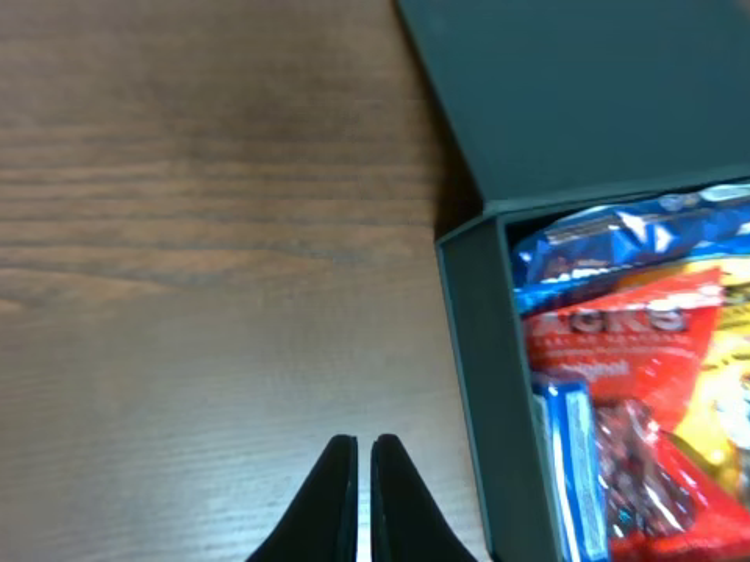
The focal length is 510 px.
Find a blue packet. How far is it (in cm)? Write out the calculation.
Location: (564, 411)
Opposite edges: (552, 474), (598, 467)
Apparent span = sqrt((598 - 552)^2 + (474 - 467)^2) = 47 px
Physical span: about 2.0 cm
Distance from the camera = focal length * physical span / apparent span = 510 * 2.0 / 47 = 21.7 cm
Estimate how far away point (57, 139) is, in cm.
26.5
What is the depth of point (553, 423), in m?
0.205
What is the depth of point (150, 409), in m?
0.263
